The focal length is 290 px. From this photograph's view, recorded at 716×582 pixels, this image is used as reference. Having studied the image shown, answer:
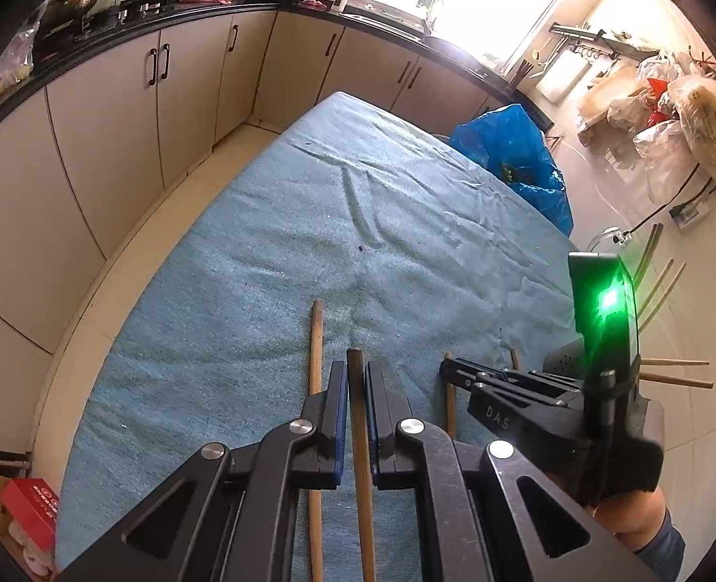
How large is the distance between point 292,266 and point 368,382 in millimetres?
136

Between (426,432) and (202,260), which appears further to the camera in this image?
(202,260)

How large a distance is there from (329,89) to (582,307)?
1499 mm

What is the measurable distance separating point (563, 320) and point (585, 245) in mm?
574

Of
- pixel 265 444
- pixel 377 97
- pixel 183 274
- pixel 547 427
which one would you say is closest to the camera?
pixel 265 444

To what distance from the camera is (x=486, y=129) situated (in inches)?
23.21

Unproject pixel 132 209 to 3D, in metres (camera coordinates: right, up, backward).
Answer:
(-0.823, 0.303, -0.779)

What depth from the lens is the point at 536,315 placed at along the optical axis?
1.053 ft

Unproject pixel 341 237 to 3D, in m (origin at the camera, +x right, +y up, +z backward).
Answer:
(-0.014, 0.048, -0.253)

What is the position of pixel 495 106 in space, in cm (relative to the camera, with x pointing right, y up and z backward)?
(65.6, 88.3, -104.4)

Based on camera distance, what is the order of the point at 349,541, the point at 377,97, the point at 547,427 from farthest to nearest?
the point at 377,97, the point at 349,541, the point at 547,427

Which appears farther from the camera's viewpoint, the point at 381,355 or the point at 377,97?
the point at 377,97

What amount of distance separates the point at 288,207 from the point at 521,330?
286 mm

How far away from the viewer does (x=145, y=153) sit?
2.301ft

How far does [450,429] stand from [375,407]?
14.8cm

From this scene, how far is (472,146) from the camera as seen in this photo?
0.620 metres

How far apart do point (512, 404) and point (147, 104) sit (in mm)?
1066

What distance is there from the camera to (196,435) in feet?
0.443

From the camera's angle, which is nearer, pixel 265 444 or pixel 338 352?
pixel 265 444

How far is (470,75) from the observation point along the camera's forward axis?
960 millimetres

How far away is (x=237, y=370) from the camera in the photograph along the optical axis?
6.51 inches

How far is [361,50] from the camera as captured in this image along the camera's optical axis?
97.5 cm

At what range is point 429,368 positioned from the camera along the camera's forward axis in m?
0.223
